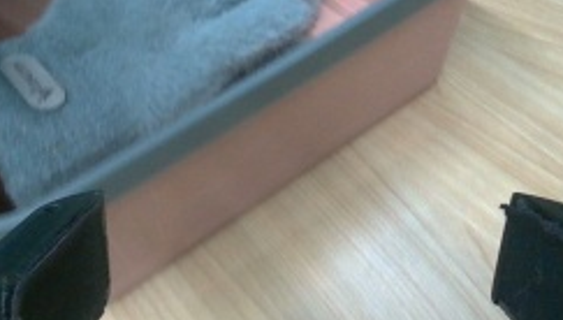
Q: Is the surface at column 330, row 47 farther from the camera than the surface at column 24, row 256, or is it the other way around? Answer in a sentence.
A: The more distant is the surface at column 330, row 47.
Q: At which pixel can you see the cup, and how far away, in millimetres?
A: I can't spot any cup.
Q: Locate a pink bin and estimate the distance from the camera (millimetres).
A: column 318, row 140, 243 millimetres
